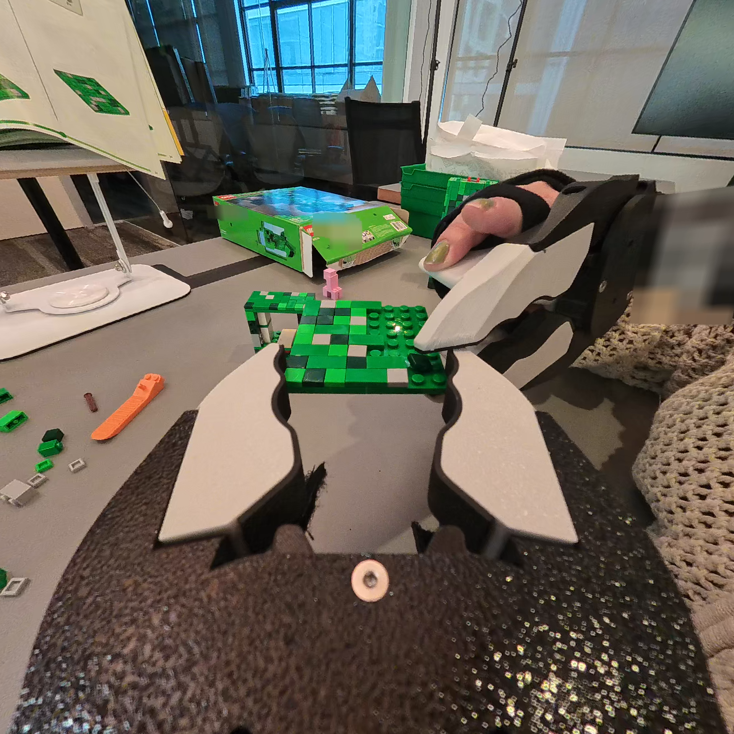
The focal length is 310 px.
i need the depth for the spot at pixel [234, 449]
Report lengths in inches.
3.0 in
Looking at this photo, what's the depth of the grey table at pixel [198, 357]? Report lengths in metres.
0.333 m
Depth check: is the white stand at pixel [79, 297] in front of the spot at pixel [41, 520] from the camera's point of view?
no
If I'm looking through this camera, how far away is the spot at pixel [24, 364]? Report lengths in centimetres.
31.2 cm
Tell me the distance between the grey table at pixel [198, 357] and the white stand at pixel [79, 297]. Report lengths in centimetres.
21.5 cm
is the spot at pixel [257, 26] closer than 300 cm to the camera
no
